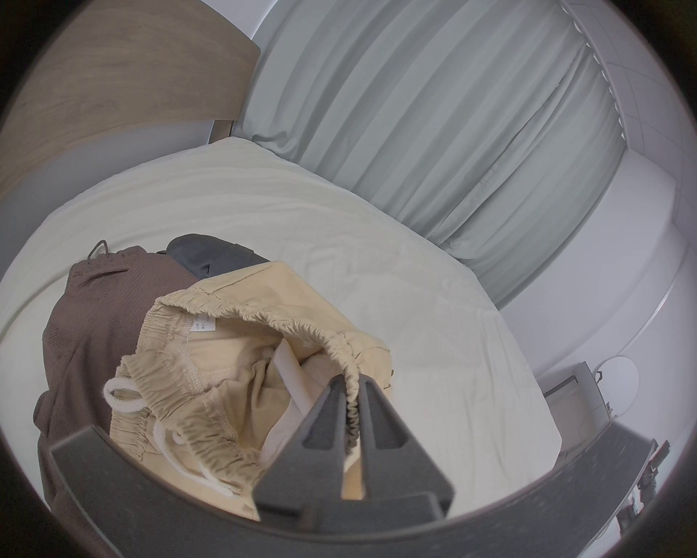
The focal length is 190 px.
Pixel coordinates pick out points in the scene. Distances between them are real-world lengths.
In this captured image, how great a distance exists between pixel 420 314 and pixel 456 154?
40.09 inches

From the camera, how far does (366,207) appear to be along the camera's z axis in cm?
94.2

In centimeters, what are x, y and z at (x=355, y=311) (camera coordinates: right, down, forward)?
(1.5, 6.1, 35.7)

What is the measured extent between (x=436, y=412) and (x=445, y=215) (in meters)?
1.214

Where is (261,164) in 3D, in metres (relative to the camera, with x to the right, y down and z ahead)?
(-0.338, -0.445, 0.622)

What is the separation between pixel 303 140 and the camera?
84.2 centimetres

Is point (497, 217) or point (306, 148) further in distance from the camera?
point (497, 217)

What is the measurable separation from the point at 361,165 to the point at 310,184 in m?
0.384

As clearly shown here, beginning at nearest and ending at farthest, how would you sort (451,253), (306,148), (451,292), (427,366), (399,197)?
(427,366) < (451,292) < (306,148) < (399,197) < (451,253)

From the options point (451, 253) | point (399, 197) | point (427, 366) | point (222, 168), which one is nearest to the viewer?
point (427, 366)

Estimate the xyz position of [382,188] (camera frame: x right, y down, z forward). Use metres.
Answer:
(0.202, -0.538, 1.037)

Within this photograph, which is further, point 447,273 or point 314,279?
point 447,273

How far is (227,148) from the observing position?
57.5 centimetres

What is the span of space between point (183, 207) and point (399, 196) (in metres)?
1.087

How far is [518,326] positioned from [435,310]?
1863 mm

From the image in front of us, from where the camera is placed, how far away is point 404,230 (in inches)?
42.12

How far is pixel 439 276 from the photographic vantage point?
803 millimetres

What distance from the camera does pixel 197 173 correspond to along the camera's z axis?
0.372 metres

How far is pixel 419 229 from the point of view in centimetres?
126.4

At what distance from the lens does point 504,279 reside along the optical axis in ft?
4.963

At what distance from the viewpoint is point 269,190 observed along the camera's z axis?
0.510 metres

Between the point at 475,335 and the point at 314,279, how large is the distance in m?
0.604
